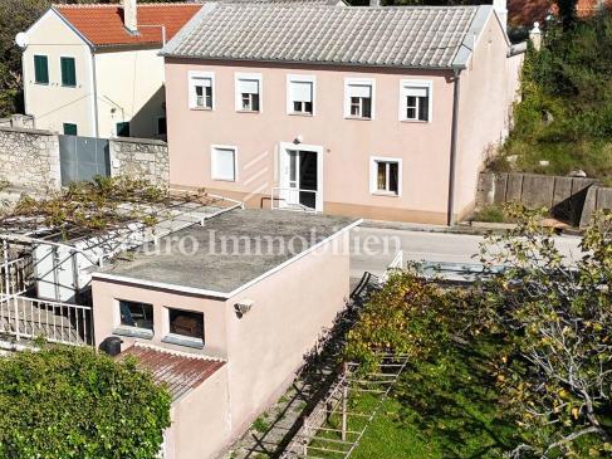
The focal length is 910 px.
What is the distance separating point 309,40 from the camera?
88.4 ft

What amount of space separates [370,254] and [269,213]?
182 inches

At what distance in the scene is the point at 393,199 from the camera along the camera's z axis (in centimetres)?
2649

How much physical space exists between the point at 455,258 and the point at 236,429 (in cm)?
941

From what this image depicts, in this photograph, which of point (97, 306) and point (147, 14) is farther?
point (147, 14)

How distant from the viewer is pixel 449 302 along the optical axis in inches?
730

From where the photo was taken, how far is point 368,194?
1052 inches

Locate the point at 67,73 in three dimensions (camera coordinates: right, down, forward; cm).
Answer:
(-864, -564, 3226)

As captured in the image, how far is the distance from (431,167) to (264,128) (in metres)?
5.33

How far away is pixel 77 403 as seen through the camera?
490 inches

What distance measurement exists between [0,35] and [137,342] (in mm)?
28788

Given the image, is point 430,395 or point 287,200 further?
point 287,200

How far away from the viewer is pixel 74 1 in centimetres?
4360

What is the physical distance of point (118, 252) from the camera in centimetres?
1674

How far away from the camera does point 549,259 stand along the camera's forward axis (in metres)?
13.1

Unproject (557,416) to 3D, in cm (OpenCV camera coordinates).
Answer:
(389, 290, 1439)

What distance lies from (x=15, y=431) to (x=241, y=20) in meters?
19.0

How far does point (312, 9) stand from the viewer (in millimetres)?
28248

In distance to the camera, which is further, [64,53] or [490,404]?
[64,53]

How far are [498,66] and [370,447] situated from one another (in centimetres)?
1603

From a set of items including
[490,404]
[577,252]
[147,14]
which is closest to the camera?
[490,404]

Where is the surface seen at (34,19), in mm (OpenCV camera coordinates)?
(-12523, -9680, 40991)

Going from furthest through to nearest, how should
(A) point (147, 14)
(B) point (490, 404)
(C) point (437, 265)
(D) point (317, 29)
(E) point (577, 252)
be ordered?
1. (A) point (147, 14)
2. (D) point (317, 29)
3. (E) point (577, 252)
4. (C) point (437, 265)
5. (B) point (490, 404)
